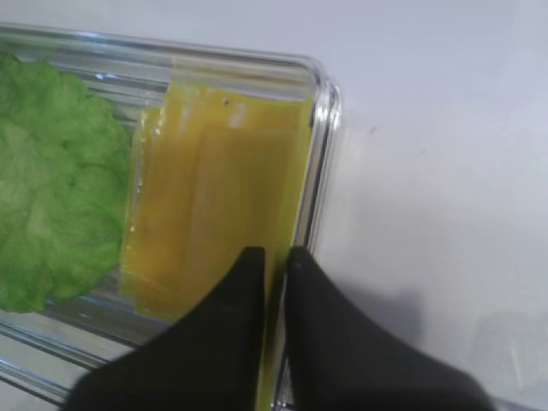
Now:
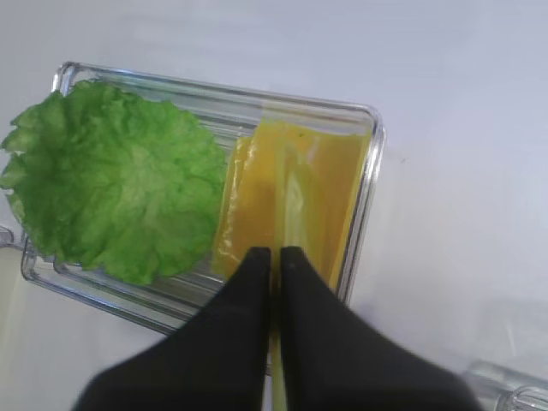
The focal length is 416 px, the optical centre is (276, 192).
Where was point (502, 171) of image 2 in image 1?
[503, 140]
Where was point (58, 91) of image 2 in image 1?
out of view
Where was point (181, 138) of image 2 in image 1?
[67, 112]
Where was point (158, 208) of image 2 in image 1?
[46, 209]
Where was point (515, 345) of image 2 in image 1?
[521, 372]
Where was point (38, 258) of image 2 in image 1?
out of view
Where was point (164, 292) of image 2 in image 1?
[67, 317]
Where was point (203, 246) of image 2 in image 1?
[109, 257]
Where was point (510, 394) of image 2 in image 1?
out of view
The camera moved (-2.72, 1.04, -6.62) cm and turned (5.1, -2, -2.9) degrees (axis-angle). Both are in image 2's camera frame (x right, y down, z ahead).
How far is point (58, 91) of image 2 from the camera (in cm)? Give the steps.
Match in image 1: out of view, so can't triangulate
Estimated depth ≈ 24.5 cm
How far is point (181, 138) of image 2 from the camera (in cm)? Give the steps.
Match in image 1: (67, 112)
Lens distortion: small
Corrected for the turn = (67, 112) rotated by (-5.1, 2, 2.9) degrees = (91, 141)
Parallax in x = 91 − 181 = -90 px
Pixels from centre = 91 − 276 = -185 px
Depth = (focal length × move right − pixels from centre × move ahead) ÷ parallax = (416 × (-2.72) − (-185) × (-6.62)) ÷ (-90) = (-1131.52 − 1224.7) ÷ (-90) = -2356.22 ÷ (-90) = 26.2 cm
